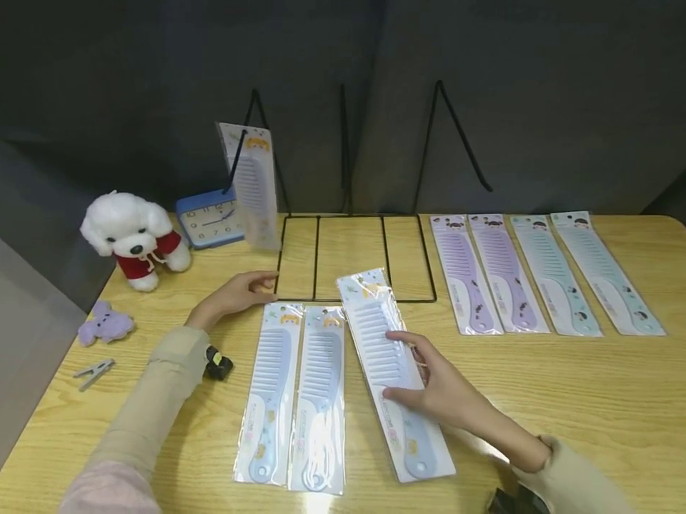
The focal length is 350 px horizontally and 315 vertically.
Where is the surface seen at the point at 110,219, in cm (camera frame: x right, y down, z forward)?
(-31.7, -5.7, 44.5)

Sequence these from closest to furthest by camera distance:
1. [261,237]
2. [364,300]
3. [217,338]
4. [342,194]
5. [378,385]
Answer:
[378,385], [364,300], [217,338], [261,237], [342,194]

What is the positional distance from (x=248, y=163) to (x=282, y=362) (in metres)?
0.304

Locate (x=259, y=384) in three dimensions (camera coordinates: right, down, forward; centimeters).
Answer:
(-11.4, 19.3, 46.6)

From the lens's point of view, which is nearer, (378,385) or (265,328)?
(378,385)

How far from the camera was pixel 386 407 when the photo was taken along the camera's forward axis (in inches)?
15.85

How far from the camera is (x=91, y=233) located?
45.3 centimetres

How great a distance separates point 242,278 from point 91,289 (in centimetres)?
27.4

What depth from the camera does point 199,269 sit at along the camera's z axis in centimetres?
60.2

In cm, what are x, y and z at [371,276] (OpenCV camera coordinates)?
(3.6, 2.8, 45.9)

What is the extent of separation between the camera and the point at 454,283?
0.576 m

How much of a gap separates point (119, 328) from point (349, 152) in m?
0.459

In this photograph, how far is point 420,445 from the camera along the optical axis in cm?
38.3

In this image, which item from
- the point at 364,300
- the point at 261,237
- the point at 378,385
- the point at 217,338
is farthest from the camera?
the point at 261,237

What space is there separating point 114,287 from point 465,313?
58.1 centimetres

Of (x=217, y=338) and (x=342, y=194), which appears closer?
(x=217, y=338)

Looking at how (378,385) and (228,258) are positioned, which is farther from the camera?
(228,258)

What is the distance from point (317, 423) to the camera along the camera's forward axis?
1.428ft

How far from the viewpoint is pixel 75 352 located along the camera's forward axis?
1.644 ft

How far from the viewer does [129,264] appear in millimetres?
547

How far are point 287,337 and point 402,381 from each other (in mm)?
185

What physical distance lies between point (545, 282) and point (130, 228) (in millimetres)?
626

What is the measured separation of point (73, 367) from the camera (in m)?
0.485
